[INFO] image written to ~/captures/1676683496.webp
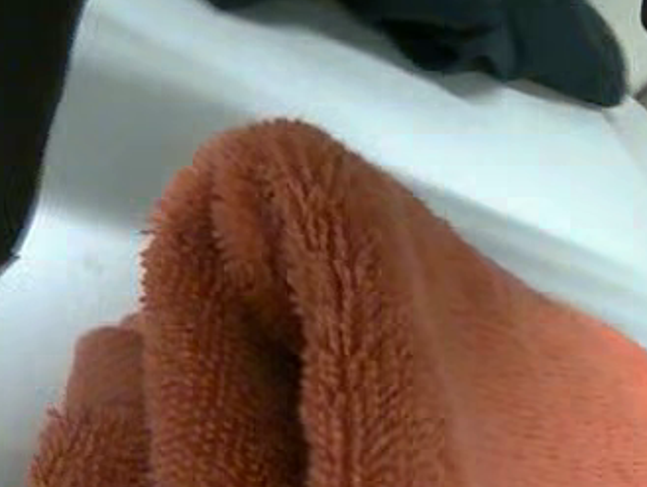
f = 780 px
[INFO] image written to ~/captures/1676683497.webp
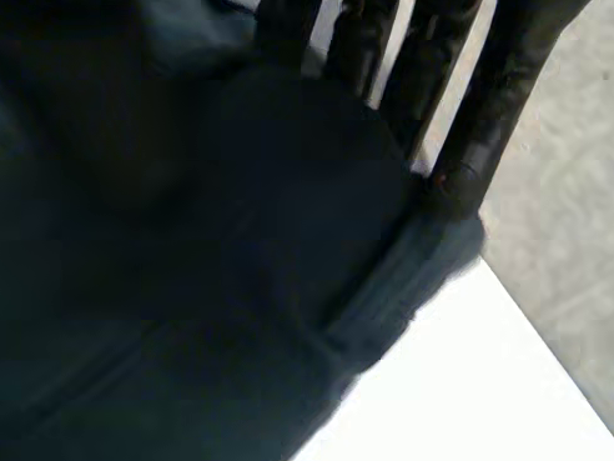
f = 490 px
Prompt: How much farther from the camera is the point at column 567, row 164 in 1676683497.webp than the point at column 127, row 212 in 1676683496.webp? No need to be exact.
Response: 27 cm

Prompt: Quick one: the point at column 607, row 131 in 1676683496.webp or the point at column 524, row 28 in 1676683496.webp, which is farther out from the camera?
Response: the point at column 607, row 131 in 1676683496.webp

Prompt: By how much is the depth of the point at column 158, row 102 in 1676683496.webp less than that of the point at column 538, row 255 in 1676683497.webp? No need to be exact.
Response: 23 cm

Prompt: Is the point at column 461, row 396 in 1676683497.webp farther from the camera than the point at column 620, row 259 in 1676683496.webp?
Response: nope

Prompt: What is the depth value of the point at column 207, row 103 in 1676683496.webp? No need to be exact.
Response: 30 cm

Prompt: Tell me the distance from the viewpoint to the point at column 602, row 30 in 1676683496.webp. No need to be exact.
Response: 62 cm

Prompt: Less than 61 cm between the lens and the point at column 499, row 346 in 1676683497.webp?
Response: yep

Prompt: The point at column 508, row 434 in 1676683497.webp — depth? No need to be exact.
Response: 30 cm

